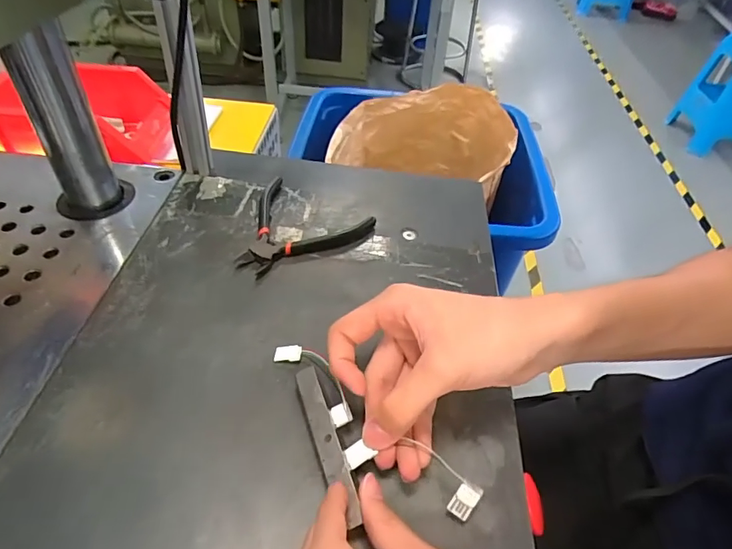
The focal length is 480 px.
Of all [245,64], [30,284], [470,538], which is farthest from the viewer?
[245,64]

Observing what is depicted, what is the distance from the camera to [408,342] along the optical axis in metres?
0.30

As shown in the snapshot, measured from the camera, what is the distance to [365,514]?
237mm

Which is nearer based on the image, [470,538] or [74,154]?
[470,538]

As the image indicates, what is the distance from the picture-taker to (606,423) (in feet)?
1.47

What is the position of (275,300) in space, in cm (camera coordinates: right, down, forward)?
(-6.8, 1.9, 35.7)

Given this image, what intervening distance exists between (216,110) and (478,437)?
1.840 ft

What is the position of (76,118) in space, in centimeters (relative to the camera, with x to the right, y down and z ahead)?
(-22.3, -12.0, 36.6)

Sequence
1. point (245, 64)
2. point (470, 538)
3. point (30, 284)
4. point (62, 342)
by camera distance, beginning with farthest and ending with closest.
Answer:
point (245, 64) → point (30, 284) → point (62, 342) → point (470, 538)

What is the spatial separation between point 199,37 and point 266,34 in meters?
0.45

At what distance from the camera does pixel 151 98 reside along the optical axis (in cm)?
57.2

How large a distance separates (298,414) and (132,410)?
10.0cm

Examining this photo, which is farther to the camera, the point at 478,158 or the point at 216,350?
the point at 478,158

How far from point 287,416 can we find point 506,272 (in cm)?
62.7

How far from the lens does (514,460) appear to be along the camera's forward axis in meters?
0.29

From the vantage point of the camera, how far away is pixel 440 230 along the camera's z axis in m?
0.43

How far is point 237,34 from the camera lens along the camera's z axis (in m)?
2.39

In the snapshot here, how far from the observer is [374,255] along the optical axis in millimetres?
403

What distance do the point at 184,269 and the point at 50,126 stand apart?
0.15m

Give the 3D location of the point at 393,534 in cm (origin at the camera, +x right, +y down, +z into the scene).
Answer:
(1.3, 12.3, 22.6)

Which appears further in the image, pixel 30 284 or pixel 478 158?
pixel 478 158

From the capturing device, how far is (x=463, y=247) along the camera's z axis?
1.378 feet

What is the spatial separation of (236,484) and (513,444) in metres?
0.17
